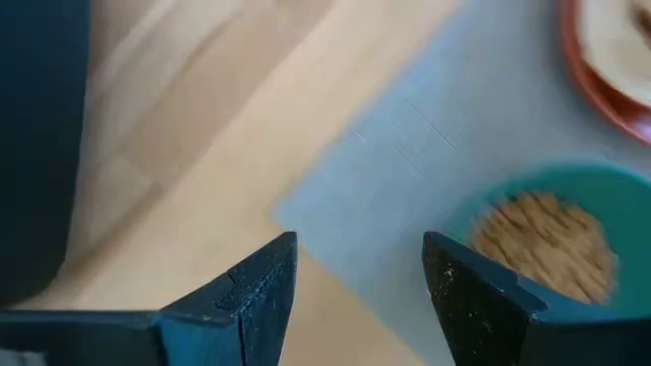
How far apart are the surface at (399, 340) and the bowl seen at (545, 244) in real space, point to point? [millimeters]
=> 123 millimetres
Of the bowl seen at (545, 244) and the surface at (399, 340), which sits deeper in the scene?
=> the surface at (399, 340)
Estimate the distance from the camera to the surface at (380, 29). [millimeters]
=> 242 millimetres
How far back from the lens is the surface at (70, 151)? [millimeters]
=> 219 millimetres
depth of the surface at (585, 85)
[millimeters]
=> 227 millimetres
Give the depth of the surface at (114, 39) relative to the camera. [millimeters]
=> 231 millimetres
Looking at this photo, what's the depth of the surface at (75, 254)? [millimeters]
=> 234 millimetres
What's the range from the camera to the surface at (451, 126)? [millimeters]
=> 246 millimetres
